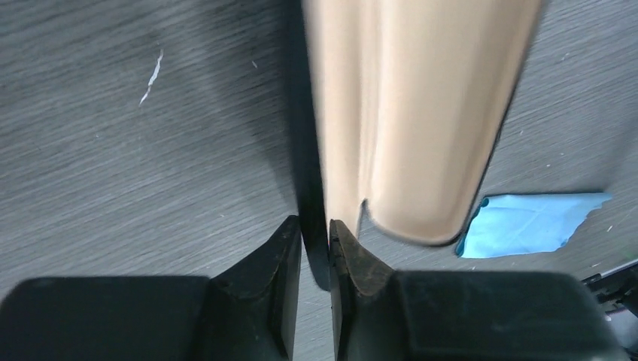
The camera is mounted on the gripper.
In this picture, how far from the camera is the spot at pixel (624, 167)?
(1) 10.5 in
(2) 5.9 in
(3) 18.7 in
1
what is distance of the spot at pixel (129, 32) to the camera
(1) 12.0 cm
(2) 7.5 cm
1
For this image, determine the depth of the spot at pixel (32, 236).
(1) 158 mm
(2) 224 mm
1
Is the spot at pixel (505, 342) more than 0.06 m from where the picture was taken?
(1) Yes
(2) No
2
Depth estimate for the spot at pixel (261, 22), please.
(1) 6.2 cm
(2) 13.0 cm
2
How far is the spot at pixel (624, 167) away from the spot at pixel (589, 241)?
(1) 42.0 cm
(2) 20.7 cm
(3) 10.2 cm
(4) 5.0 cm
3
